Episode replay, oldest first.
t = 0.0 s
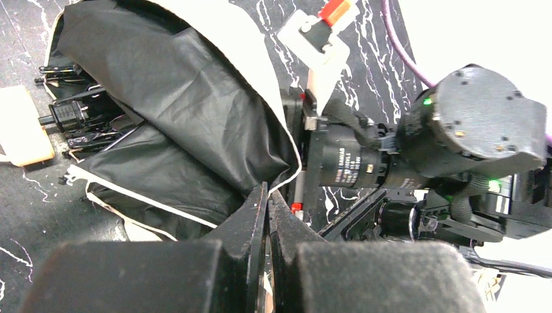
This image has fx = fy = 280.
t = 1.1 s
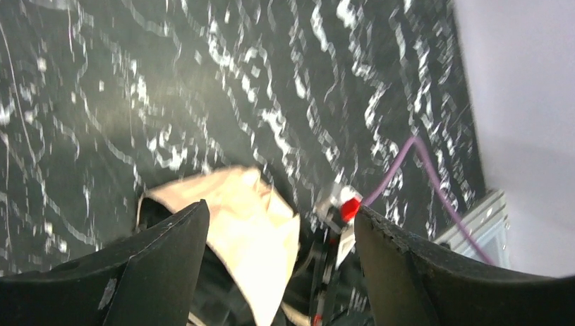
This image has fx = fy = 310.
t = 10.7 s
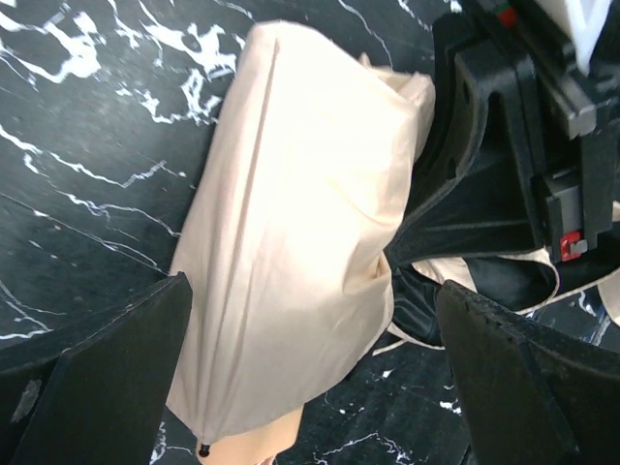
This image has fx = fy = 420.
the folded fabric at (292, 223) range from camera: 14.1 centimeters
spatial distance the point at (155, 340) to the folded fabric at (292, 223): 5.5 centimeters
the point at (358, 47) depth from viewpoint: 21.9 centimeters
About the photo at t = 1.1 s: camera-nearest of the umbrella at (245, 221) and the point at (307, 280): the umbrella at (245, 221)
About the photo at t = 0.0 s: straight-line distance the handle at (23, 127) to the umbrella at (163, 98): 12.6 centimeters
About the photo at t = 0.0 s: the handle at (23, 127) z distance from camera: 18.7 centimeters
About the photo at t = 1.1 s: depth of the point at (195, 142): 34.5 centimeters
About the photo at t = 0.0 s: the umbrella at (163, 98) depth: 13.6 centimeters
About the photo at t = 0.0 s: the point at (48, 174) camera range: 22.6 centimeters
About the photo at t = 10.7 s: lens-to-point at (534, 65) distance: 12.5 centimeters
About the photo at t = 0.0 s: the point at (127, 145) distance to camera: 13.6 centimeters
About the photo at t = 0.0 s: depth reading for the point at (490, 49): 49.4 centimeters
